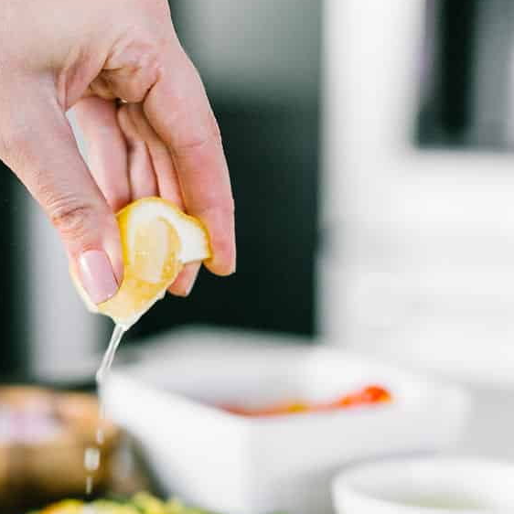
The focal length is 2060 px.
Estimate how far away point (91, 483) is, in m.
0.994
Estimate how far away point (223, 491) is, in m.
0.959
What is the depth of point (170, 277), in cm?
85.9
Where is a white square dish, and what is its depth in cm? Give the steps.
Location: (270, 443)
Edge pixels: (107, 410), (464, 426)
Apparent size = sqrt((464 - 107)^2 + (426 - 410)^2) = 357 px
Real size ≈ 17.0 cm
Depth = focal length * real size / apparent size = 2060 * 17.0 / 357 = 98.1 cm
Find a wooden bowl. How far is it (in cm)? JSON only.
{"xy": [5, 455], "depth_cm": 100.5}
